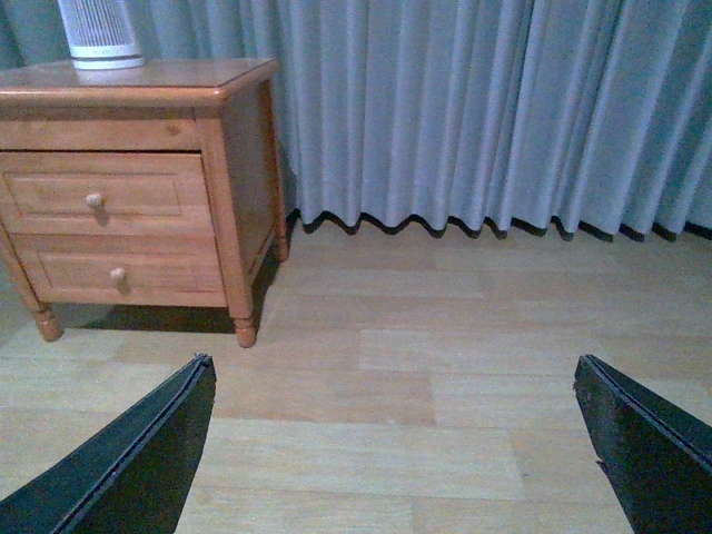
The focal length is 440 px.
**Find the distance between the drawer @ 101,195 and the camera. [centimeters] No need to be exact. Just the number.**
71

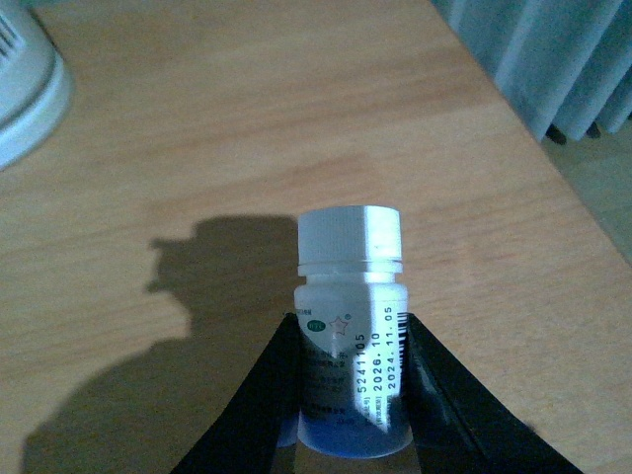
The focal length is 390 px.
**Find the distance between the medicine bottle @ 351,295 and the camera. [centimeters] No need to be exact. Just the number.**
9

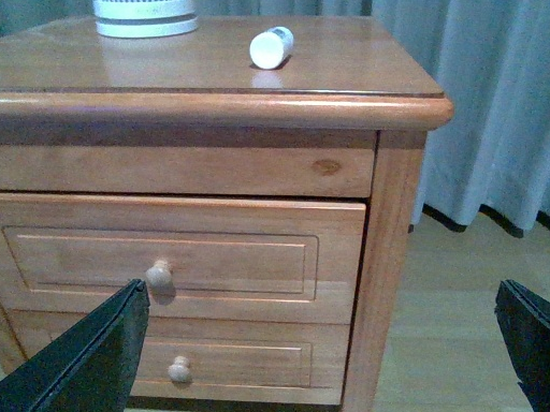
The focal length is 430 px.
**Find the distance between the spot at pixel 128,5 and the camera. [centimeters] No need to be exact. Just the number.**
50

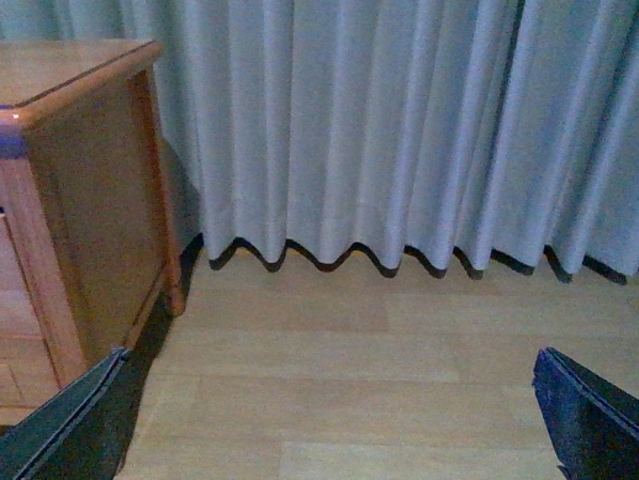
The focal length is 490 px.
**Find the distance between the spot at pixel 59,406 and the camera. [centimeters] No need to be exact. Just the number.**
8

